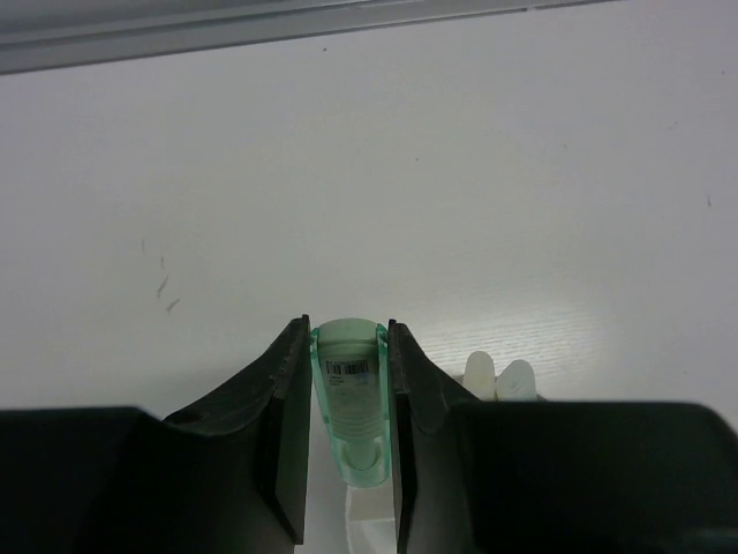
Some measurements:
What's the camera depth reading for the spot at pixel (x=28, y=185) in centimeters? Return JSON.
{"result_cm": 37.6}
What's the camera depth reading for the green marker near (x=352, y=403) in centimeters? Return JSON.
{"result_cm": 15.5}
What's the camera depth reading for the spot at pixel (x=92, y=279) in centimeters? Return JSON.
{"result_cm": 36.1}
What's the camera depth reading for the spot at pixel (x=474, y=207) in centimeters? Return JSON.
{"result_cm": 38.6}
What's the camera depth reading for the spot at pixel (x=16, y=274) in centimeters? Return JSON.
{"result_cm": 36.0}
